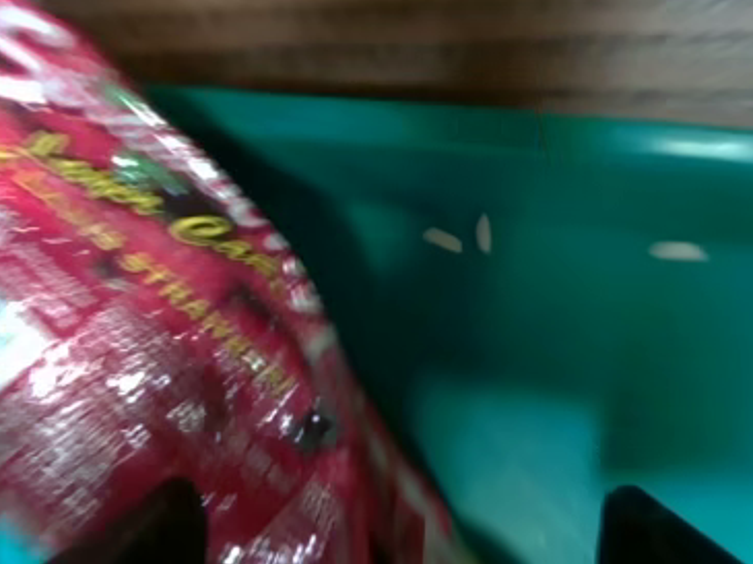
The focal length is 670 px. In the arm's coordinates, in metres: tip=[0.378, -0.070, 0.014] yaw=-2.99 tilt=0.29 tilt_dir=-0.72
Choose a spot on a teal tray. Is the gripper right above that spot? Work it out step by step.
Teal tray: pixel (588, 360)
Spot straight below the gripper: (398, 514)
Gap right in the image ≈ 0.027 m
Gap up in the image ≈ 0.017 m
Image right, in the arm's axes = (cos(yaw), sin(yaw)) = (cos(-2.99), sin(-2.99)) = (-0.989, -0.151)
Image up, in the arm's axes = (-sin(yaw), cos(yaw)) = (0.151, -0.989)
Move = gap right × image right + gap up × image up = 0.027 × (-0.989, -0.151) + 0.017 × (0.151, -0.989) = (-0.024, -0.021) m
New position = tip + move = (0.378, -0.070) + (-0.024, -0.021) = (0.354, -0.091) m
Distance to move = √((-0.024)² + (-0.021)²) = 0.032 m
Lined up (within 0.02 m)? 0.032 ≥ 0.02, so no
